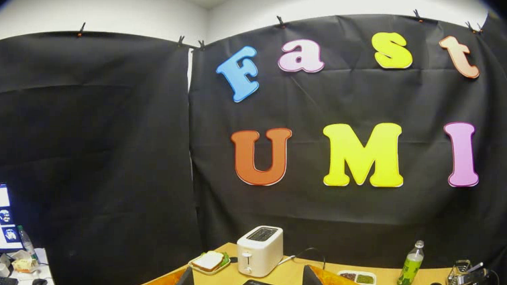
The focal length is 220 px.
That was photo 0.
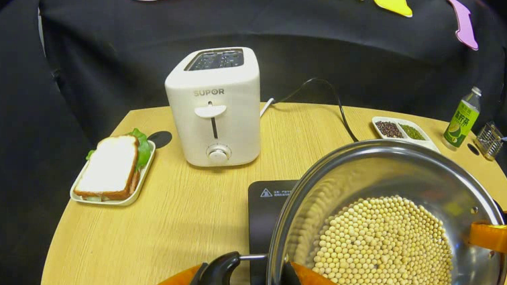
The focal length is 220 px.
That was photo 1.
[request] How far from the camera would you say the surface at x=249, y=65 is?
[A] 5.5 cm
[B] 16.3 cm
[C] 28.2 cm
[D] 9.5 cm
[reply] [C] 28.2 cm
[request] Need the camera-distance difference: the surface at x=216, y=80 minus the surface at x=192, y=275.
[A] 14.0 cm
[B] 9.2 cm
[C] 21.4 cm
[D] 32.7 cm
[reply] [A] 14.0 cm
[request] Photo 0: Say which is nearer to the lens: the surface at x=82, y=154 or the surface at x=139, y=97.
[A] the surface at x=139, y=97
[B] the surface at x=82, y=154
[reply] [B] the surface at x=82, y=154
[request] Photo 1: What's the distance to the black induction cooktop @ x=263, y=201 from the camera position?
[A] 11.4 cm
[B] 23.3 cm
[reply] [B] 23.3 cm
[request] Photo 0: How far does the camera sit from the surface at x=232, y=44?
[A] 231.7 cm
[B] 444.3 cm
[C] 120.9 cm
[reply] [C] 120.9 cm
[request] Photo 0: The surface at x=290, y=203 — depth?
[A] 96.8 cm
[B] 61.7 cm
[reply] [A] 96.8 cm
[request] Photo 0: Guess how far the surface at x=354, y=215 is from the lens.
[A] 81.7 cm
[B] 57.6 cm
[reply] [A] 81.7 cm
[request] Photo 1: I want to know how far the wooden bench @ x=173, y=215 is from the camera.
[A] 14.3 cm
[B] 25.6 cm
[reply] [B] 25.6 cm
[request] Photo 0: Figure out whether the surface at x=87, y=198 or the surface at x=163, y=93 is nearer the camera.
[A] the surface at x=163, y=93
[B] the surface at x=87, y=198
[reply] [B] the surface at x=87, y=198
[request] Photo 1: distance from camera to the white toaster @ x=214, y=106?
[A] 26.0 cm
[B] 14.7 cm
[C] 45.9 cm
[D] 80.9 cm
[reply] [A] 26.0 cm
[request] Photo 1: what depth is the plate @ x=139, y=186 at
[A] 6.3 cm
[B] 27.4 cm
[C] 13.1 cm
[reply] [B] 27.4 cm
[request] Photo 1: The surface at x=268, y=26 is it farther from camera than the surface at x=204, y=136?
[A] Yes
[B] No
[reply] [A] Yes
